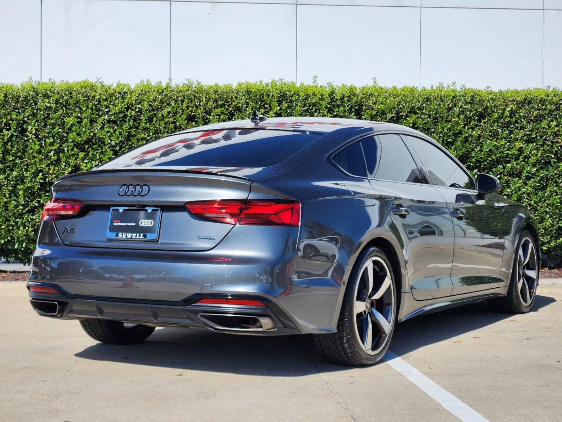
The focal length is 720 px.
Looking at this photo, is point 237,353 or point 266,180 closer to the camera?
point 266,180

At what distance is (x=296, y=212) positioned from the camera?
3.98 meters

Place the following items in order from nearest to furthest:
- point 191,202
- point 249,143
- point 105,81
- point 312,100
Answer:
point 191,202
point 249,143
point 312,100
point 105,81

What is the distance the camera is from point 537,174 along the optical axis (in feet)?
31.4

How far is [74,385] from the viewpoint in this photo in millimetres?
4176

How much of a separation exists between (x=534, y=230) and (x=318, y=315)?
3.91 m

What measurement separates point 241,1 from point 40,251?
8.44 m

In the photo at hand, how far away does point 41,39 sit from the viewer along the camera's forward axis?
464 inches

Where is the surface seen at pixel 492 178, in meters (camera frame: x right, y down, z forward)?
(1.82, -0.28, 6.21)

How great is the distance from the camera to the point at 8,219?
897 cm

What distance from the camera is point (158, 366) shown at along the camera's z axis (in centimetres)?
464

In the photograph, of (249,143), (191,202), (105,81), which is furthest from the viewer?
(105,81)

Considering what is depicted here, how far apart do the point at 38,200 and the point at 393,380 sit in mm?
6042

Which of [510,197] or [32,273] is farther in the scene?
[510,197]

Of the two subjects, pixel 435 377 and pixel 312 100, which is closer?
pixel 435 377

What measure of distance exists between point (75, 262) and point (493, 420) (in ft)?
7.97

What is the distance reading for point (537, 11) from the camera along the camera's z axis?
40.9ft

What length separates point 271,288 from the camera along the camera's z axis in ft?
12.7

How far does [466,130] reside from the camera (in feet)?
30.8

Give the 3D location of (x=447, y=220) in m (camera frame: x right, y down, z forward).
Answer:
(1.26, 0.07, 5.48)

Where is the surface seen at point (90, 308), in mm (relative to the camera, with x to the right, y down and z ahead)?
(-1105, 566, 4191)

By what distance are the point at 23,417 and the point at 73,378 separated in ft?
2.55

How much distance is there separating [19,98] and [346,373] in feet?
20.4
